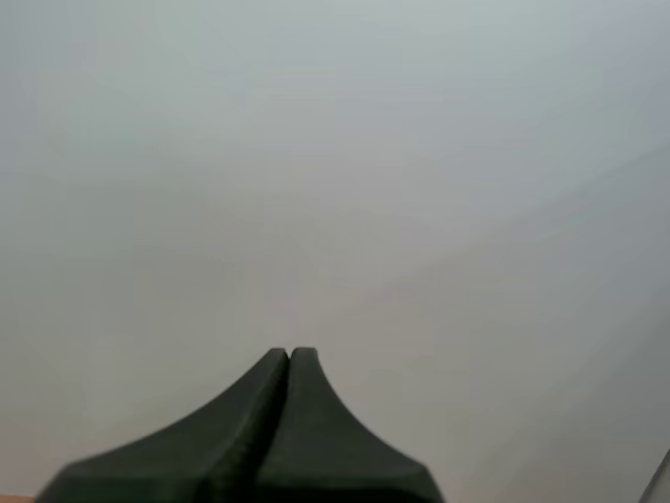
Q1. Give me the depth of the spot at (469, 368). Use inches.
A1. I'd estimate 17.0 in.

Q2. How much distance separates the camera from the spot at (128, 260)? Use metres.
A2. The depth is 0.393 m.

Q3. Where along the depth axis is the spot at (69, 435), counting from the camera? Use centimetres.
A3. It's roughly 49.3 cm from the lens.

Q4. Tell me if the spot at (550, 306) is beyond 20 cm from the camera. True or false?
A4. True

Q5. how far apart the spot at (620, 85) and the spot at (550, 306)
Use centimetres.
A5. ~20.3 cm

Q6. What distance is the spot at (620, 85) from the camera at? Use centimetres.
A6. That's 32.0 cm.

